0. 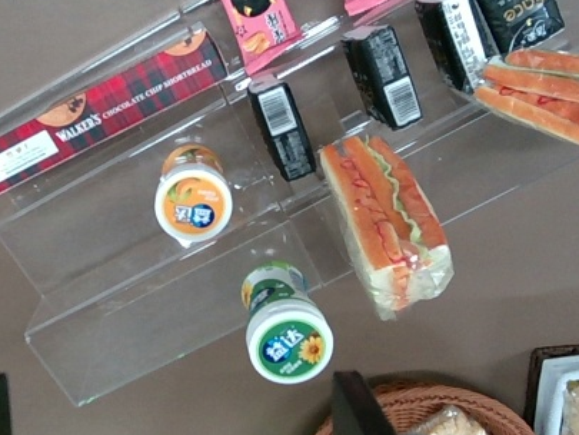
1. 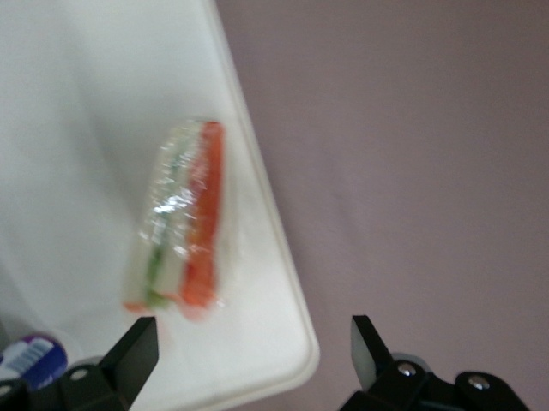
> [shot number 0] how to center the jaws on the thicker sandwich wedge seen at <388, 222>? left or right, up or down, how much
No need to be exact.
Right by 12 centimeters, up by 1 centimeter.
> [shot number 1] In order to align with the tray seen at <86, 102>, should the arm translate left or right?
Left.
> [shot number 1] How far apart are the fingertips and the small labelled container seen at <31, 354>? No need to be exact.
Around 22 centimeters.
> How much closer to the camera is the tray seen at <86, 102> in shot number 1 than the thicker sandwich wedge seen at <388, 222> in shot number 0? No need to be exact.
8 centimeters.
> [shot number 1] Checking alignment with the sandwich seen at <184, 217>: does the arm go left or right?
Left.
